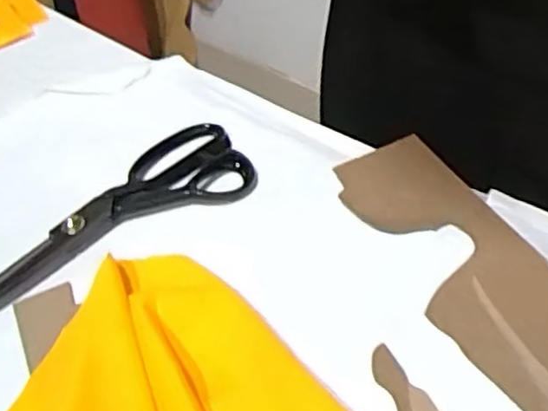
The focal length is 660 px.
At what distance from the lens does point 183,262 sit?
415mm

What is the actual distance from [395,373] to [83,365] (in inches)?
6.53

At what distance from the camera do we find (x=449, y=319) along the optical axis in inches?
14.87

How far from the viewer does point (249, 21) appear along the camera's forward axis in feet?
5.571

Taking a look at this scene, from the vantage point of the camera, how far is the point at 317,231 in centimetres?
43.9

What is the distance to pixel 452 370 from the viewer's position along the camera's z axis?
0.354m

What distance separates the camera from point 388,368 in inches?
14.04

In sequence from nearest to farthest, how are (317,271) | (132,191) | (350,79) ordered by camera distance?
1. (317,271)
2. (132,191)
3. (350,79)

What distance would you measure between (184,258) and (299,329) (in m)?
0.087

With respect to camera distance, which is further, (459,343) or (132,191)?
(132,191)

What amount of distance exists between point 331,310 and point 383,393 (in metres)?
0.058

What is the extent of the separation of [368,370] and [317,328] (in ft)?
0.125

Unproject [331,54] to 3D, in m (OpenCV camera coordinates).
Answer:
(0.047, -0.124, 0.547)

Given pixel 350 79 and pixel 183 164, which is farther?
pixel 350 79

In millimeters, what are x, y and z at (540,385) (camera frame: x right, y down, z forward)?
(133, 90, 347)

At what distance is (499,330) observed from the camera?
1.217ft

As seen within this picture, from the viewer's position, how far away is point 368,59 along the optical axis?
0.516m

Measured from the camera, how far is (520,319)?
0.377m

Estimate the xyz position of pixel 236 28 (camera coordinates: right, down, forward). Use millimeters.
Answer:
(-99, -465, 1719)

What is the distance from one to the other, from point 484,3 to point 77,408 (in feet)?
1.054

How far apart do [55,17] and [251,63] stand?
1.042m

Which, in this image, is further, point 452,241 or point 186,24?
point 186,24

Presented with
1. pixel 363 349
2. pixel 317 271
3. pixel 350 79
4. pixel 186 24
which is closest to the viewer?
pixel 363 349
